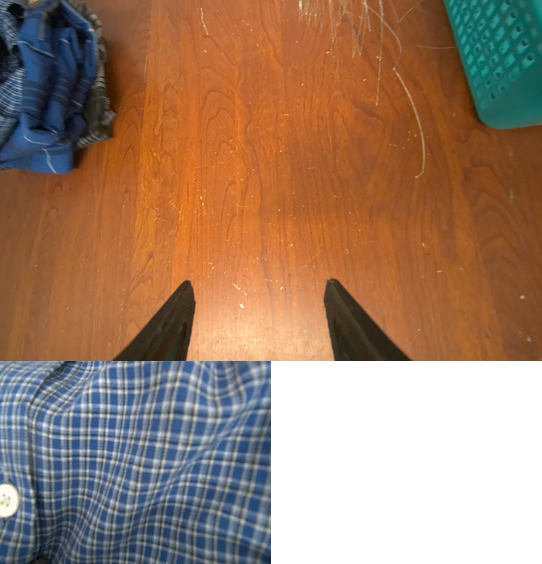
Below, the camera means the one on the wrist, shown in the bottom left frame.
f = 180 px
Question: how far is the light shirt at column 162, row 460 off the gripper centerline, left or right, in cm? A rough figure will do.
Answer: right 1 cm

